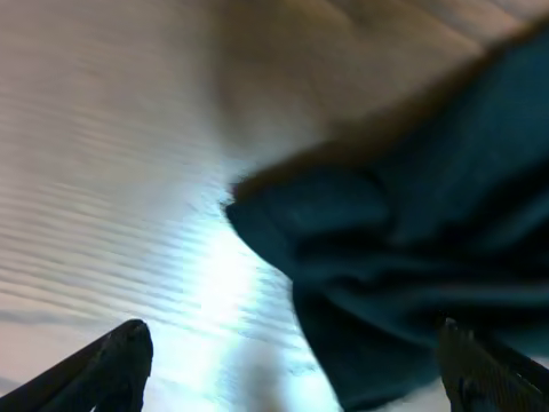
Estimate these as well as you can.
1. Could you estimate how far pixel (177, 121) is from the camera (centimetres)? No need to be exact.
Approximately 19 cm
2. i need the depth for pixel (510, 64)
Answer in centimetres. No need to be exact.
Approximately 18 cm
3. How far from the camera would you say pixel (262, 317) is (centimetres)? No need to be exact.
Approximately 22 cm
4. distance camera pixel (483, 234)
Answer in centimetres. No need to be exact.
Approximately 20 cm
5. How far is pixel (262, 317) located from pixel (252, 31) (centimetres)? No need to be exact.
Approximately 15 cm
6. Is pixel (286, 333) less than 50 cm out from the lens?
Yes
